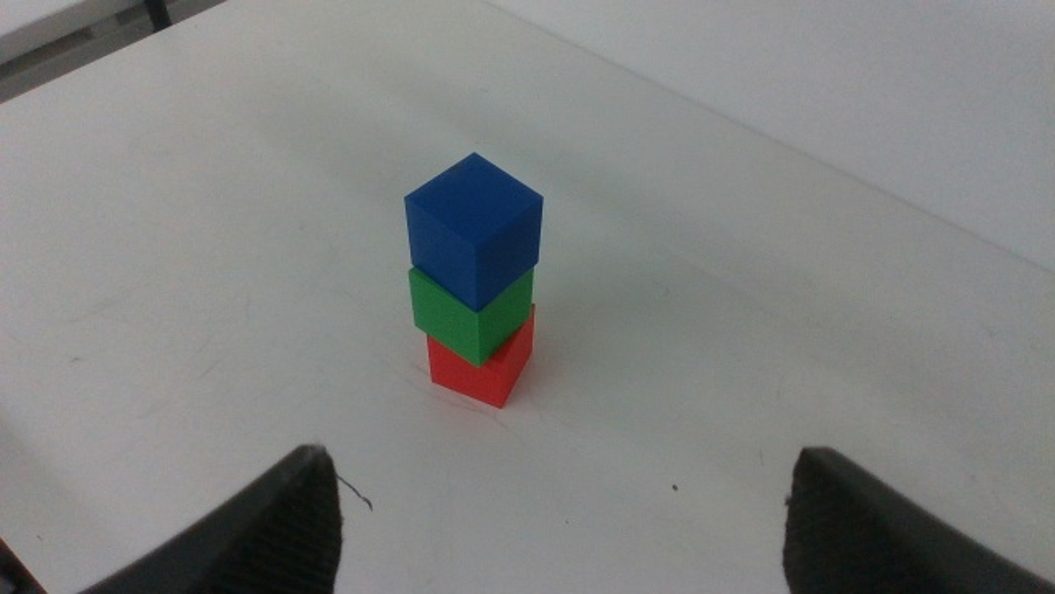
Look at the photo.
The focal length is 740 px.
- Select up or down. In the frame, which way is the blue cube at (473, 212) from the green cube at (470, 330)?
a. up
b. down
- a
- With fingers that open to 3.1 centimetres, is the blue cube at (473, 212) narrow enough for the gripper to close around it?
a. No
b. Yes
- a
